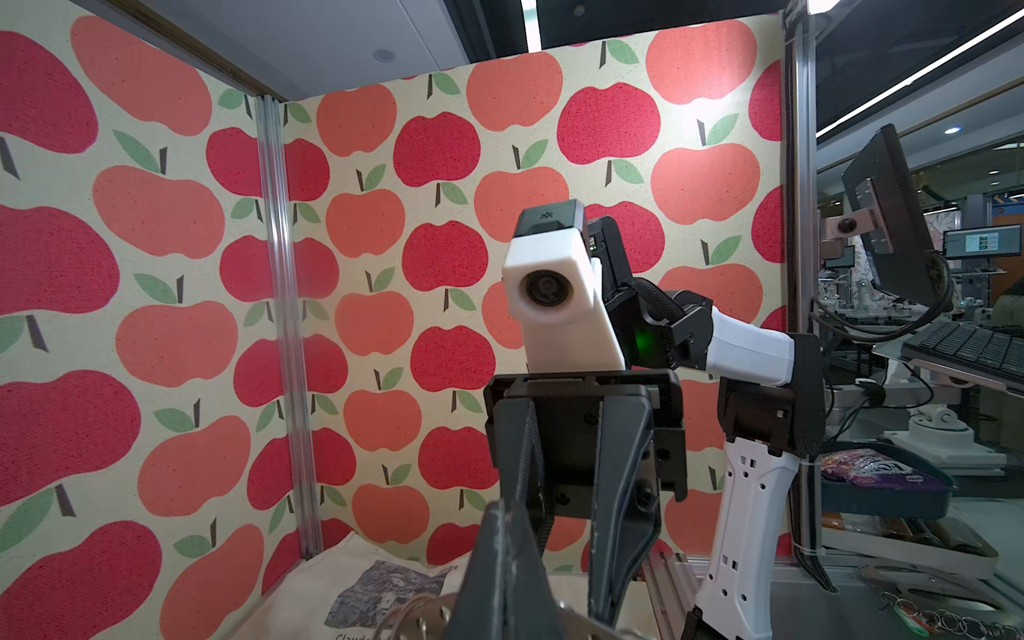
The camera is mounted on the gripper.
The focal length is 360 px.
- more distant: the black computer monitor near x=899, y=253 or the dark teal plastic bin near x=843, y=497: The dark teal plastic bin.
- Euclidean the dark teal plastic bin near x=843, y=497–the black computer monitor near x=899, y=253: 43 cm.
